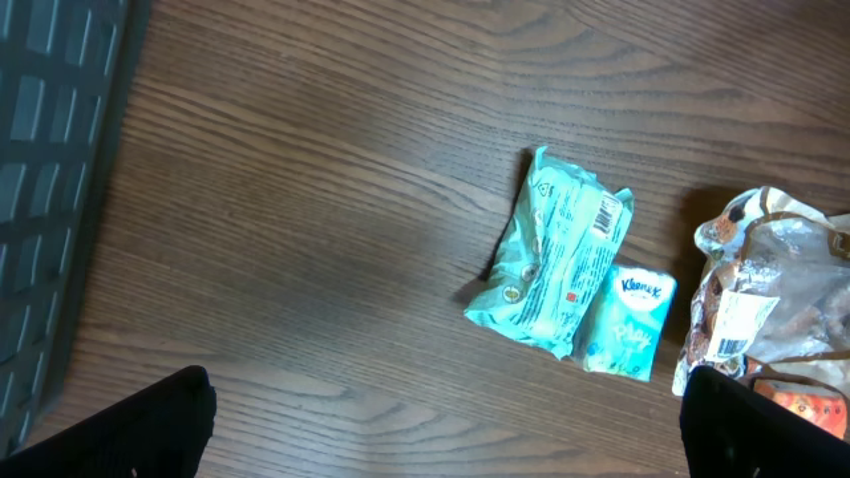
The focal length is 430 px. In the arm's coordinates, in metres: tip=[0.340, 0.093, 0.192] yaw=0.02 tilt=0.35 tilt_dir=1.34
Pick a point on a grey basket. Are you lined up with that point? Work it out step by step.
Grey basket: at (69, 57)
Where the gripper would land: (399, 254)
Error right in the picture ≈ -0.149 m
Error up in the picture ≈ 0.102 m
Picture right, in the arm's axes = (cos(yaw), sin(yaw)) = (cos(0.02), sin(0.02)) = (1.000, 0.020)
Picture up, in the arm's axes = (-sin(yaw), cos(yaw)) = (-0.020, 1.000)
Move = error right · picture right + error up · picture up = -0.149 · (1.000, 0.020) + 0.102 · (-0.020, 1.000) = (-0.151, 0.099) m
Goal = tip + move = (0.340, 0.093) + (-0.151, 0.099) = (0.189, 0.192) m
Length of the move = √((-0.151)² + 0.099²) = 0.181 m
Lined up (within 0.02 m)? 0.181 ≥ 0.02, so no
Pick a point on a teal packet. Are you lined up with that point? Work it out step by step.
Teal packet: at (565, 233)
Where the gripper would land: (399, 254)
Error right in the picture ≈ 0.103 m
Error up in the picture ≈ 0.017 m
Picture right, in the arm's axes = (cos(yaw), sin(yaw)) = (cos(0.02), sin(0.02)) = (1.000, 0.020)
Picture up, in the arm's axes = (-sin(yaw), cos(yaw)) = (-0.020, 1.000)
Move = error right · picture right + error up · picture up = 0.103 · (1.000, 0.020) + 0.017 · (-0.020, 1.000) = (0.103, 0.019) m
Goal = tip + move = (0.340, 0.093) + (0.103, 0.019) = (0.443, 0.112) m
Length of the move = √(0.103² + 0.019²) = 0.105 m
Lined up (within 0.02 m)? 0.105 ≥ 0.02, so no
